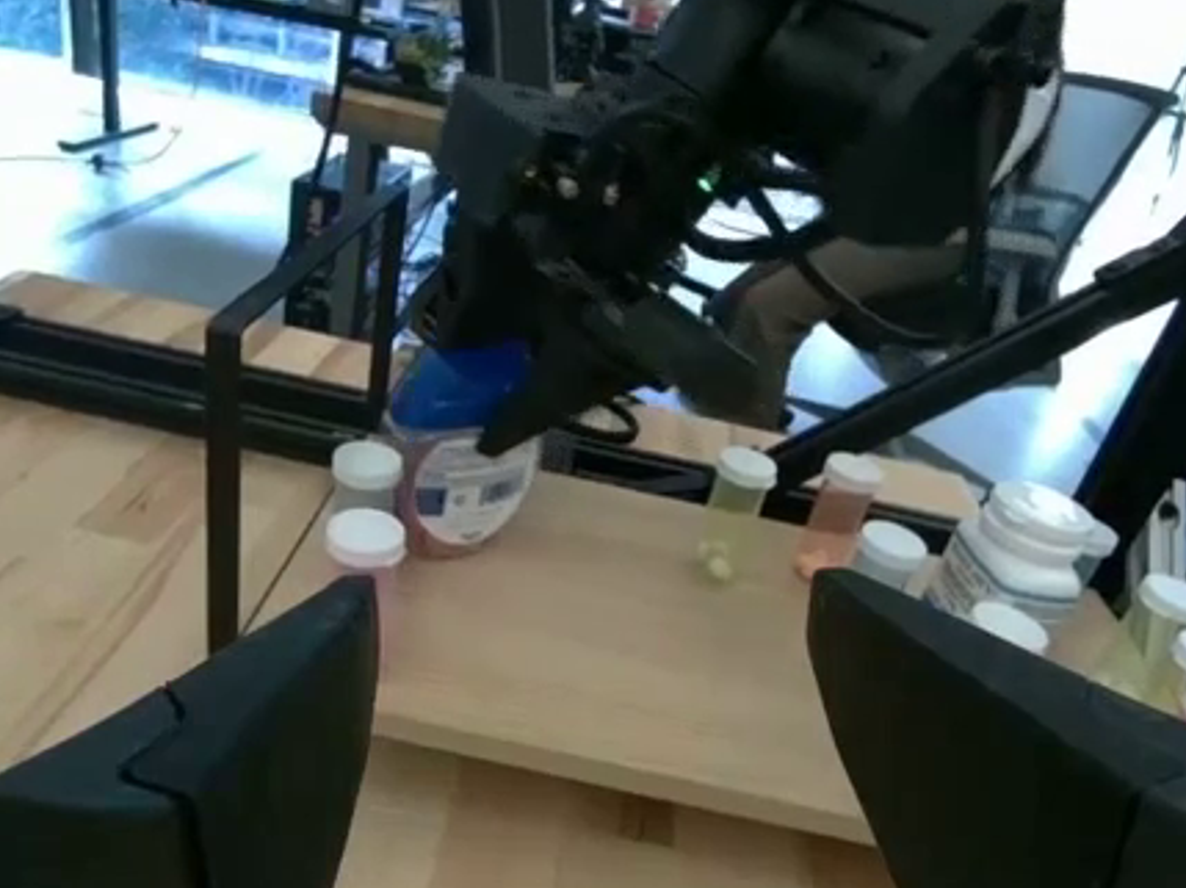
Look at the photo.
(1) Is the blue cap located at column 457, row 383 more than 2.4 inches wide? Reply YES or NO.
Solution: NO.
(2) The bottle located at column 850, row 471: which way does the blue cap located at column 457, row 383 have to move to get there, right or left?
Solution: right
